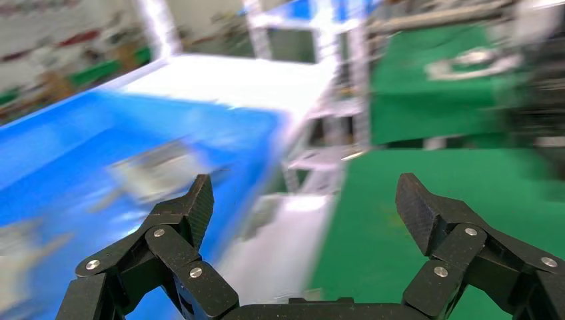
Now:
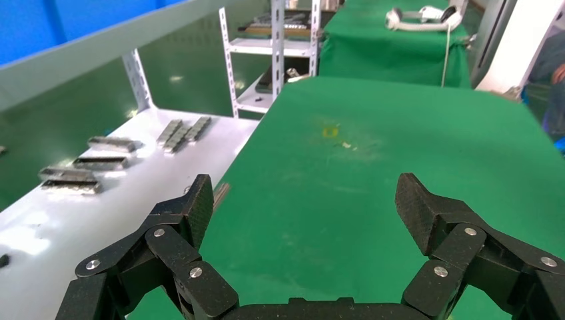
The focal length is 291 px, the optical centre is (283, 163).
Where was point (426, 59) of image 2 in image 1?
[482, 108]
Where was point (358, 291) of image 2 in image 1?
out of view
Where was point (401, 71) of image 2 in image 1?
[455, 121]
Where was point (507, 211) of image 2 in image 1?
out of view
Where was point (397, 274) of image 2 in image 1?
out of view
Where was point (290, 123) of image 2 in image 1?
[363, 214]
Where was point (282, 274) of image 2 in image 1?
out of view
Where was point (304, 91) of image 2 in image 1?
[368, 171]
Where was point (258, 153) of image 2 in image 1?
[339, 254]
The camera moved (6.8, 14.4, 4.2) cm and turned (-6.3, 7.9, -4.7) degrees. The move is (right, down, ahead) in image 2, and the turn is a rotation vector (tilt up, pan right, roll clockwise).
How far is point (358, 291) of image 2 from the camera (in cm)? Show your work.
Match in image 1: out of view, so can't triangulate
Depth by eye ≈ 35.3 cm
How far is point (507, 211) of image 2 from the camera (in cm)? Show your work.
Match in image 1: out of view, so can't triangulate
Depth by eye ≈ 44.9 cm
